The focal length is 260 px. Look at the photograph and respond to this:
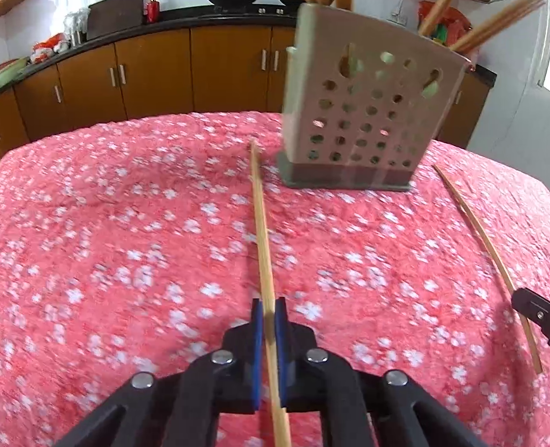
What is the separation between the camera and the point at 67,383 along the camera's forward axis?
83mm

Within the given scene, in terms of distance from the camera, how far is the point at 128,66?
3.054 feet

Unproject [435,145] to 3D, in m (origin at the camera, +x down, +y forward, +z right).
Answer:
(-0.124, 0.328, 0.245)

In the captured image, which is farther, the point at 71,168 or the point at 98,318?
the point at 71,168

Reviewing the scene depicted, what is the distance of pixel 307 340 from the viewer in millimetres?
88

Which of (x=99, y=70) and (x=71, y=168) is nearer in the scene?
(x=71, y=168)

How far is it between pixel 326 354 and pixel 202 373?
41 millimetres

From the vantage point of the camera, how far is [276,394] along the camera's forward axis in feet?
0.322

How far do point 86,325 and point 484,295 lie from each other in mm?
277

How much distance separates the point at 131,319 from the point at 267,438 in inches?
3.70

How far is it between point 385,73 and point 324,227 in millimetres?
118

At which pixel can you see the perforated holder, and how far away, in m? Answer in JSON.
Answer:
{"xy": [365, 109], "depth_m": 0.162}

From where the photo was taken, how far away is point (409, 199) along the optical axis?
0.219m

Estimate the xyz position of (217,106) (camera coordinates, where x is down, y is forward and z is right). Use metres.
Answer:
(-0.607, 1.206, -0.291)

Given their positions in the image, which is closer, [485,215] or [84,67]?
[485,215]

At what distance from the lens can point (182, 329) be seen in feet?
0.392

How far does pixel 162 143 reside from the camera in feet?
0.808

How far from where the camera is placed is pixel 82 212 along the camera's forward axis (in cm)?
17.0
